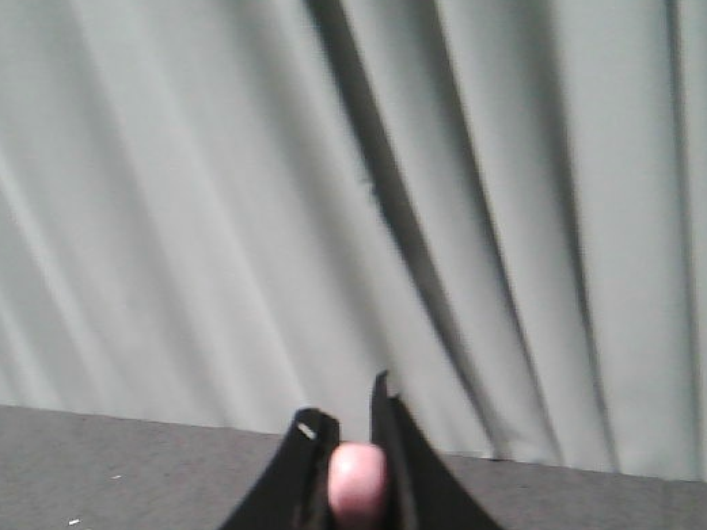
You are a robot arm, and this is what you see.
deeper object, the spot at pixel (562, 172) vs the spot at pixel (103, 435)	the spot at pixel (103, 435)
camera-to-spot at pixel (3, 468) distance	84.1 centimeters
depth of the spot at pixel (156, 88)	60.6 centimeters
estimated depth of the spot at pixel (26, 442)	87.9 centimeters
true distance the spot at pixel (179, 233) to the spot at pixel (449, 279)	28.6 centimeters
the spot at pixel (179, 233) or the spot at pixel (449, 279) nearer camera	the spot at pixel (449, 279)
